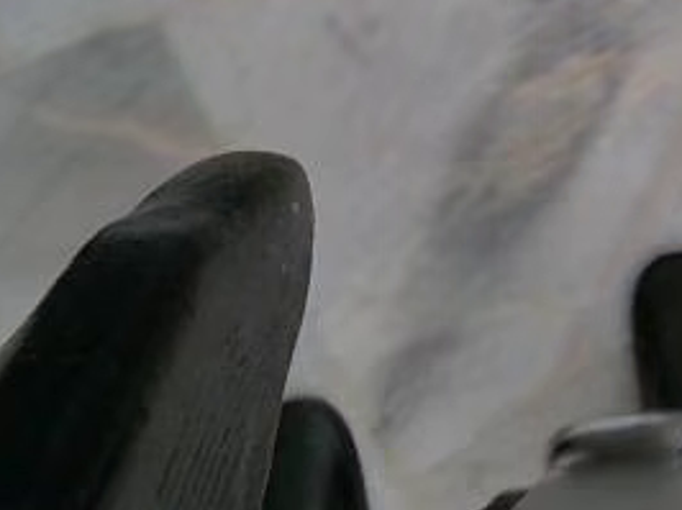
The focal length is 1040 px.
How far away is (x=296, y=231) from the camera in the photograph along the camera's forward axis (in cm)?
10.2

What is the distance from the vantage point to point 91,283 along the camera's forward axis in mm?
73

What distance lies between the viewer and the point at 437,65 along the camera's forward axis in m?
0.680

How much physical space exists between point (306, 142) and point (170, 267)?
2.113 ft

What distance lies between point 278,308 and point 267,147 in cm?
63.3

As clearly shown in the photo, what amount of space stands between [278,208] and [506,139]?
0.589 metres

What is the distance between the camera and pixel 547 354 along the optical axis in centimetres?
66.8

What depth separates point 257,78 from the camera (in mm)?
723

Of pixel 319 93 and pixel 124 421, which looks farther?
pixel 319 93

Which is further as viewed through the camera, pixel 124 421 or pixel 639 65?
pixel 639 65

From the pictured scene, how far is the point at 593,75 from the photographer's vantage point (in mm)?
647

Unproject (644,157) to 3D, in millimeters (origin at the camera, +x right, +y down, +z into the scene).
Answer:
(191, -61, 640)

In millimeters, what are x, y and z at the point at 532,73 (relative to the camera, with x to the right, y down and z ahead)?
(122, -117, 659)

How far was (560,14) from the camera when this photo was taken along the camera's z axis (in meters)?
0.651

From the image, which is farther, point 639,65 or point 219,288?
point 639,65

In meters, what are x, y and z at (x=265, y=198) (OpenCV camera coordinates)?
(-0.006, -0.005, 0.091)

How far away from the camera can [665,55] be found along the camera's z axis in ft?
2.074

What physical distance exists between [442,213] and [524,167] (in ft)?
0.204

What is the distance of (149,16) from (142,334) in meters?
0.722

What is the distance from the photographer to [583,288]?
2.159 ft

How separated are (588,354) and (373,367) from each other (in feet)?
0.468
